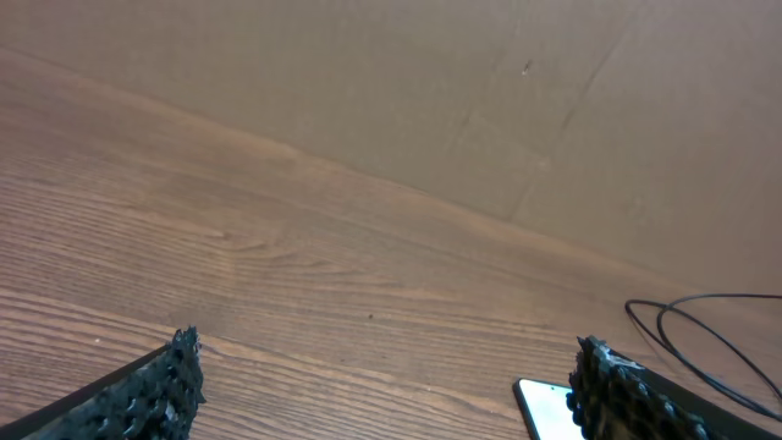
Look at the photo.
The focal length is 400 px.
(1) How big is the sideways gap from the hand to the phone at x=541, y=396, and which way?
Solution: Just about 13.0 cm right.
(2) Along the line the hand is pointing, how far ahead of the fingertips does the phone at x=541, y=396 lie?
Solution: Roughly 16.9 cm ahead of the tips.
